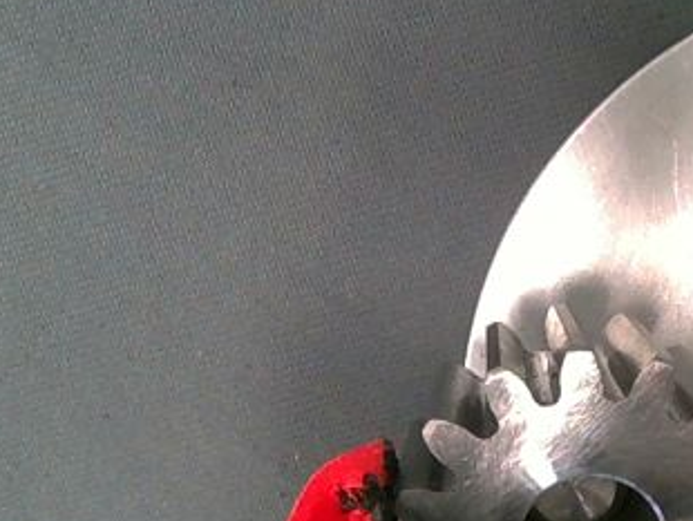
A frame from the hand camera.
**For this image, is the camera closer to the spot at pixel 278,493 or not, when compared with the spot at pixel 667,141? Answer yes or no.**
No.

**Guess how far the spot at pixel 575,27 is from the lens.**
About 4.8 in.

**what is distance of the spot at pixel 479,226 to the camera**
About 5.1 in.

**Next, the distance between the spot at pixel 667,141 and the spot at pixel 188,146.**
About 2.8 in.

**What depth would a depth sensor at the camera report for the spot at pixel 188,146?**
About 5.3 in.

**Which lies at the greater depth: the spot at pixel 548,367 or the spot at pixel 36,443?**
The spot at pixel 36,443.

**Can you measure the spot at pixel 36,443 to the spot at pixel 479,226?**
About 3.0 in.

